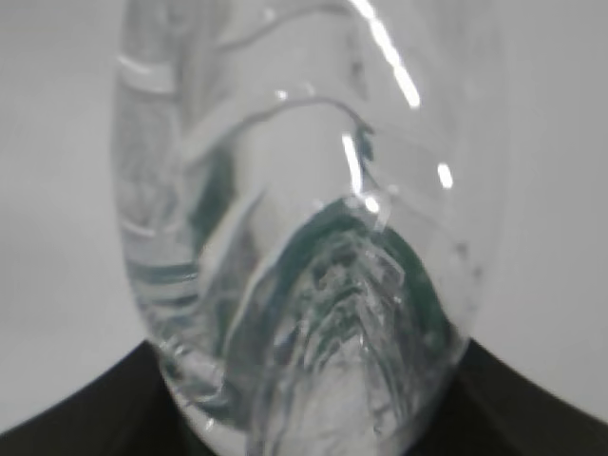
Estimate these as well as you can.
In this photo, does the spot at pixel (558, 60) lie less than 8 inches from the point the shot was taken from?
No

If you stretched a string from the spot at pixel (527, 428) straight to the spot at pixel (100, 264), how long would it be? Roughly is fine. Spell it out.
Sixteen inches

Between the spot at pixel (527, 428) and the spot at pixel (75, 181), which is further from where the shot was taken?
The spot at pixel (75, 181)

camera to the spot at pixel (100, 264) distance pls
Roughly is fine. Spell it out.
Sixteen inches

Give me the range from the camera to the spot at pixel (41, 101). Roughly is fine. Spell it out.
Thirteen inches

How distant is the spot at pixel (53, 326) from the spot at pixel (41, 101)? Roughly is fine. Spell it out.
Seven inches

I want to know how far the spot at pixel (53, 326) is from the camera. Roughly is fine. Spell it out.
Fifteen inches

